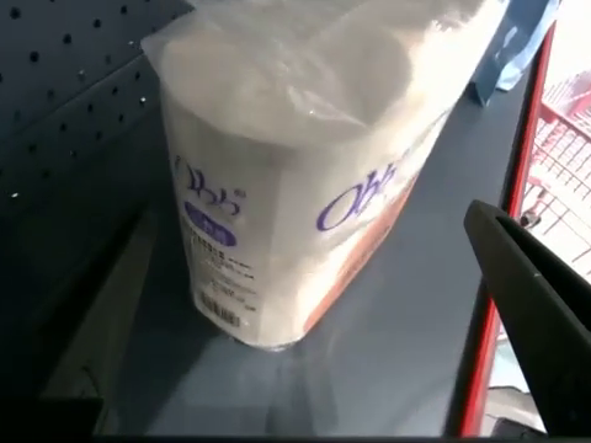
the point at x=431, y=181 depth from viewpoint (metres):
0.314
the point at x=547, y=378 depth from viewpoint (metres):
0.087
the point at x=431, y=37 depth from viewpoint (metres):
0.134
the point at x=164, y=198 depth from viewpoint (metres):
0.286
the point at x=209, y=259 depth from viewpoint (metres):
0.153
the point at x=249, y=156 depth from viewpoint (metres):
0.101
